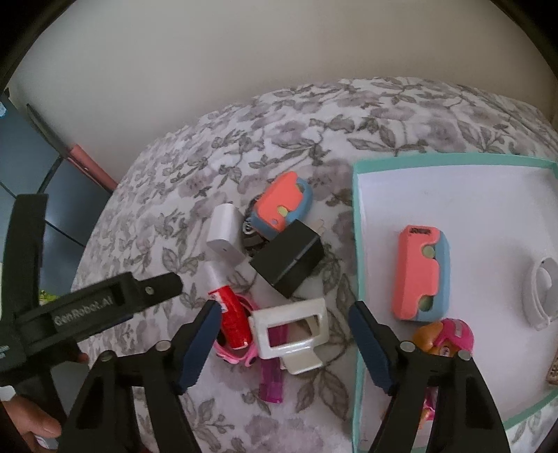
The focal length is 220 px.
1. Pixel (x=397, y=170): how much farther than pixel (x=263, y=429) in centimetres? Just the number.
4.0
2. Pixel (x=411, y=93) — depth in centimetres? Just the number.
23.4
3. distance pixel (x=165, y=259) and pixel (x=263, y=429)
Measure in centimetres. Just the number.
24.3
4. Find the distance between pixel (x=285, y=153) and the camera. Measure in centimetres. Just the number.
26.6
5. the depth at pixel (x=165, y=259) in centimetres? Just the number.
26.9
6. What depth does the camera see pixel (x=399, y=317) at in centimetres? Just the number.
11.7
